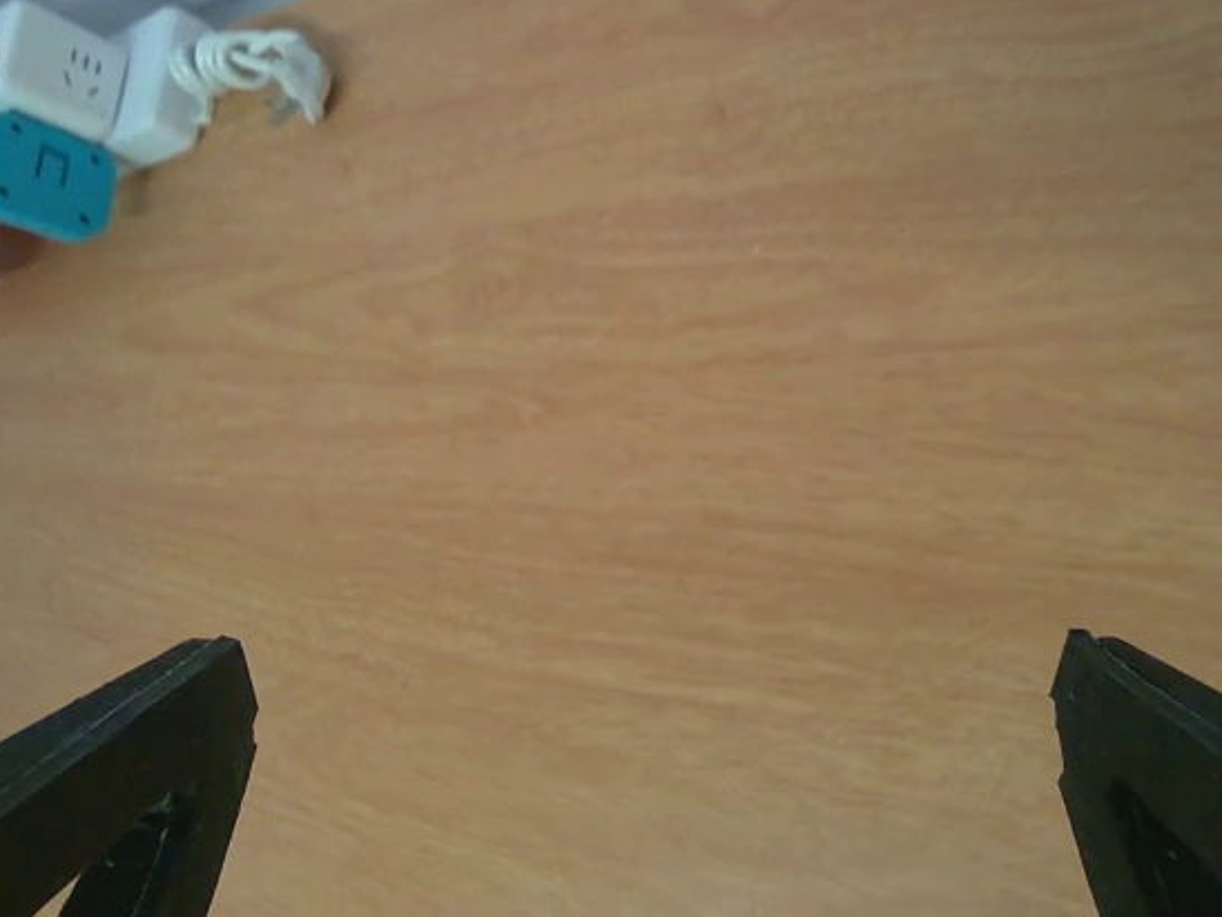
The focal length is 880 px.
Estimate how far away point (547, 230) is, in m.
0.336
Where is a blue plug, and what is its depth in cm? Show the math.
Pixel: (34, 179)
Edges: (26, 229), (56, 131)
Size in pixels = √((56 − 26)² + (229 − 131)²) = 102 px
True size ≈ 5.6 cm
Depth = focal length × true size / size in pixels = 880 × 5.6 / 102 = 48.3 cm
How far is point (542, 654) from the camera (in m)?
0.291
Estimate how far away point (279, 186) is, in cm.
44.1
